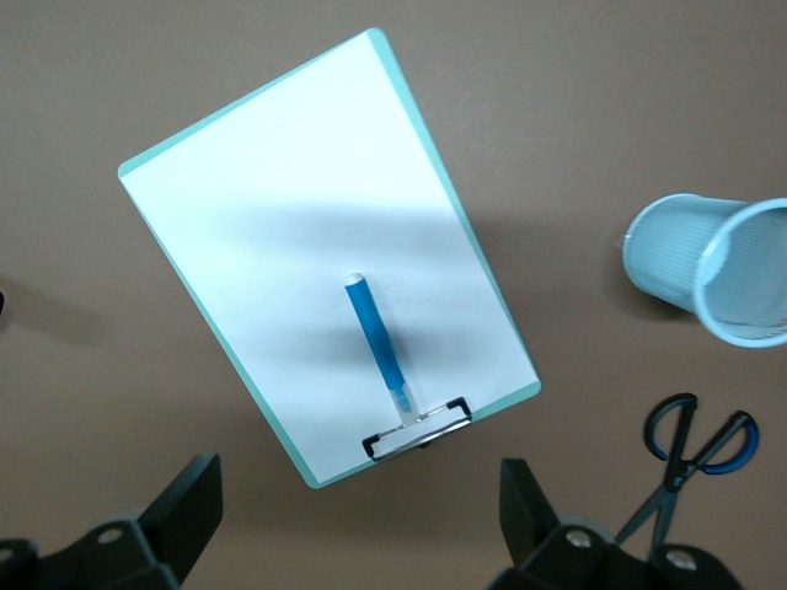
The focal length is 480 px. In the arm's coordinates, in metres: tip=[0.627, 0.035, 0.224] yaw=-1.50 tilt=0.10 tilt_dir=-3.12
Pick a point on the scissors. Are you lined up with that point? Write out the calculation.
Scissors: at (681, 467)
Where the gripper would land: (381, 312)
Error right in the picture ≈ 0.260 m
Error up in the picture ≈ -0.145 m
Picture right, in the arm's axes = (cos(yaw), sin(yaw)) = (cos(-1.50), sin(-1.50)) = (0.071, -0.997)
Picture up, in the arm's axes = (-sin(yaw), cos(yaw)) = (0.997, 0.071)
Move = error right × picture right + error up × picture up = 0.260 × (0.071, -0.997) + (-0.145) × (0.997, 0.071) = (-0.126, -0.270) m
Goal = tip + move = (0.627, 0.035) + (-0.126, -0.270) = (0.501, -0.235) m
Length of the move = √((-0.126)² + (-0.270)²) = 0.298 m
Lined up (within 0.02 m)? 0.298 ≥ 0.02, so no
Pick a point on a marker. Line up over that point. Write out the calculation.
Marker: at (378, 338)
Where the gripper would land: (381, 312)
Error right in the picture ≈ -0.002 m
Error up in the picture ≈ -0.019 m
Picture right, in the arm's axes = (cos(yaw), sin(yaw)) = (cos(-1.50), sin(-1.50)) = (0.071, -0.997)
Picture up, in the arm's axes = (-sin(yaw), cos(yaw)) = (0.997, 0.071)
Move = error right × picture right + error up × picture up = -0.002 × (0.071, -0.997) + (-0.019) × (0.997, 0.071) = (-0.019, 0.001) m
Goal = tip + move = (0.627, 0.035) + (-0.019, 0.001) = (0.608, 0.036) m
Length of the move = √((-0.019)² + 0.001²) = 0.019 m
Lined up before the move (within 0.02 m)? 0.019 < 0.02, so yes
